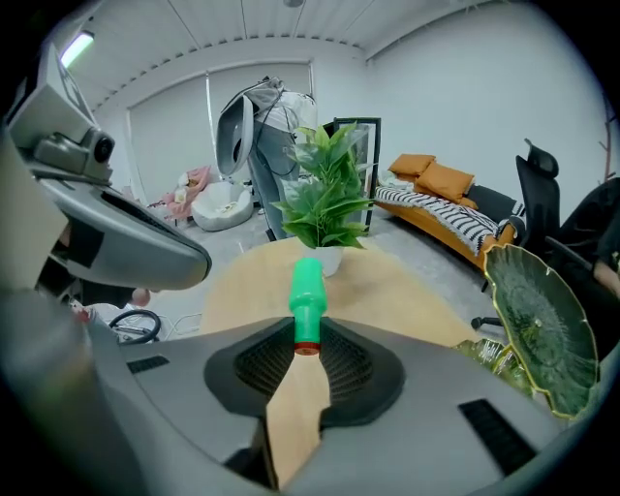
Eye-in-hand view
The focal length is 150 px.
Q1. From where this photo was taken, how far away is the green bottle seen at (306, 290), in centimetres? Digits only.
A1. 12.3

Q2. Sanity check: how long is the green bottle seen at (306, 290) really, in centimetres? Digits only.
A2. 8.6

